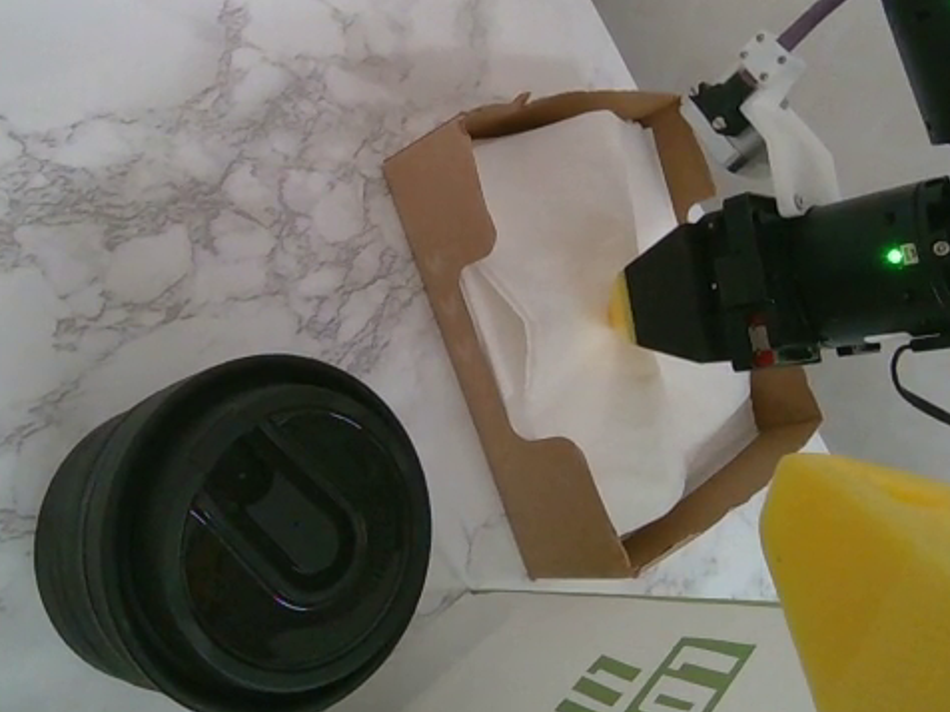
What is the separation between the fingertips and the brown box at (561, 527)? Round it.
26 cm.
